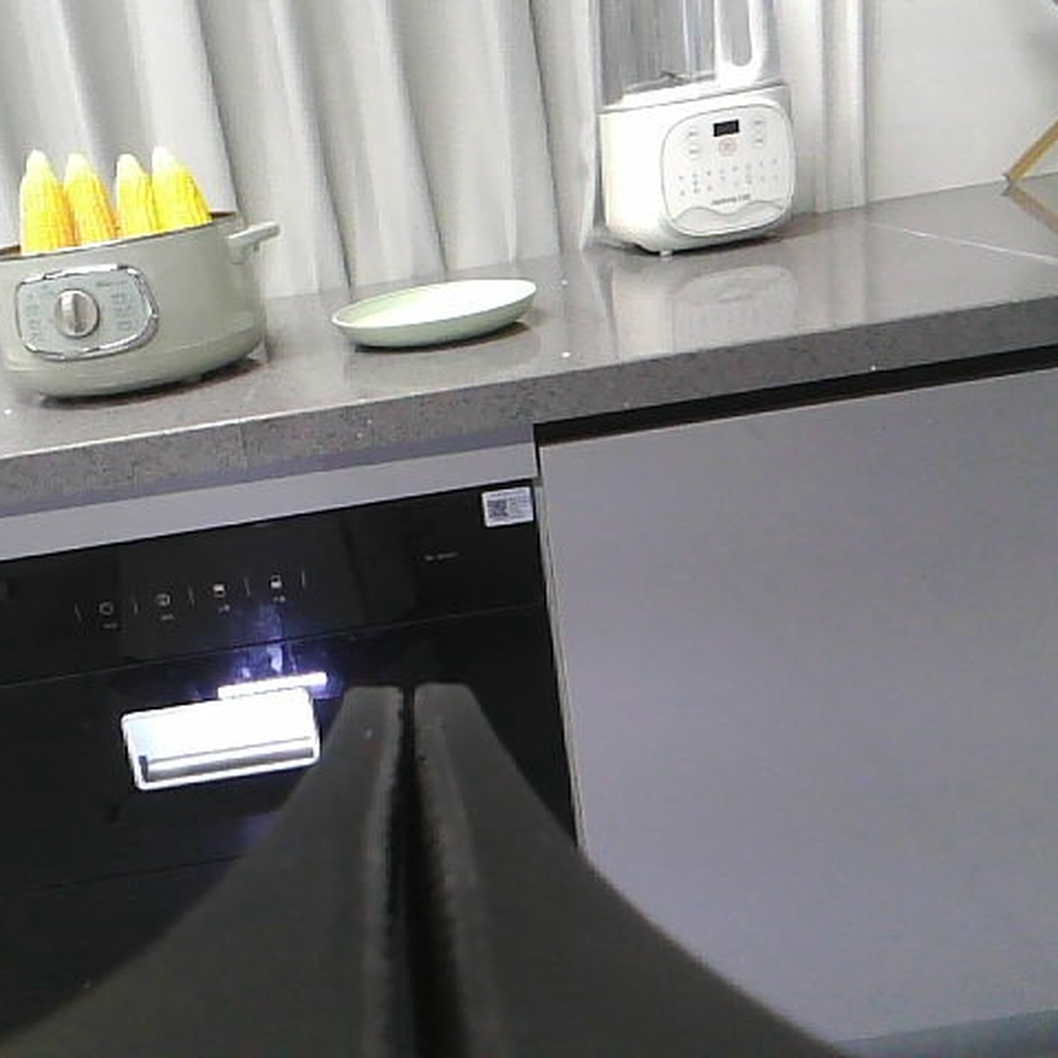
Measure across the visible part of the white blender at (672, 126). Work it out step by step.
Real span ≈ 21.6 cm
Opposite edges: (598, 126), (790, 126)
Span in the image = 790 - 598 = 192 px
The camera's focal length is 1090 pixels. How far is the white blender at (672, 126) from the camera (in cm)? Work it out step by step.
Depth = focal length · real span / span in the image = 1090 · 21.6 / 192 = 122.6 cm
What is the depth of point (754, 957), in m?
1.060
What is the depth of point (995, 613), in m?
0.934
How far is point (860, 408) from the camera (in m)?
0.868
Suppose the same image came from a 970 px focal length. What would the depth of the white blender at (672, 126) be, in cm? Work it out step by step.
Depth = focal length · real span / span in the image = 970 · 21.6 / 192 = 109.1 cm
